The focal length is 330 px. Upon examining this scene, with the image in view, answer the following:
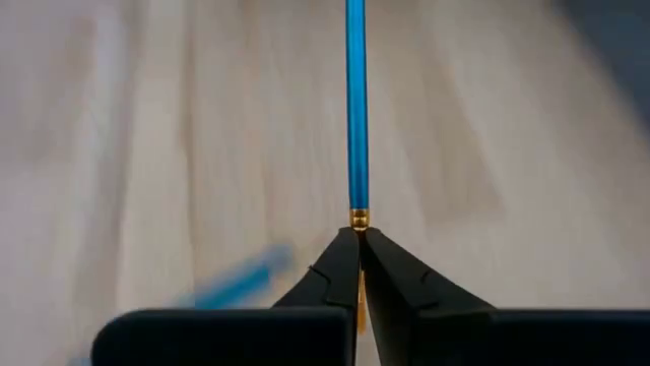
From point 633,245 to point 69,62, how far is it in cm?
43.3

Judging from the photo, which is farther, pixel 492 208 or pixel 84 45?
pixel 84 45

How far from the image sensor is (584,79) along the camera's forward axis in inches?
8.73

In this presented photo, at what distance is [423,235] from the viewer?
0.618 feet

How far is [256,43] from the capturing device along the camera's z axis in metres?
0.27

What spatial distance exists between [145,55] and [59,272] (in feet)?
0.61

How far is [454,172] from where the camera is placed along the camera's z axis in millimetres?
203

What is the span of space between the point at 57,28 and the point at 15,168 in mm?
154

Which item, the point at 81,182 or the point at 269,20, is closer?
the point at 81,182

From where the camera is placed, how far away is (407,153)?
0.21 m

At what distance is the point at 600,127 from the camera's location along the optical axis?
20.5 centimetres

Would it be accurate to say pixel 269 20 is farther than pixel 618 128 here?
Yes

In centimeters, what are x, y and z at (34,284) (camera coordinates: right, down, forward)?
(-18.2, 6.2, 20.0)

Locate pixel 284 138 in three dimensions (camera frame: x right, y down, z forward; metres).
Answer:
(-0.029, -0.032, 0.227)

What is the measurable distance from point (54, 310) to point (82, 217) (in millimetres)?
59

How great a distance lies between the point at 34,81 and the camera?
0.916ft

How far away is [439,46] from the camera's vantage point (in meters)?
0.25

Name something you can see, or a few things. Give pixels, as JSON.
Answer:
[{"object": "thin blue brush", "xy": [355, 102]}]
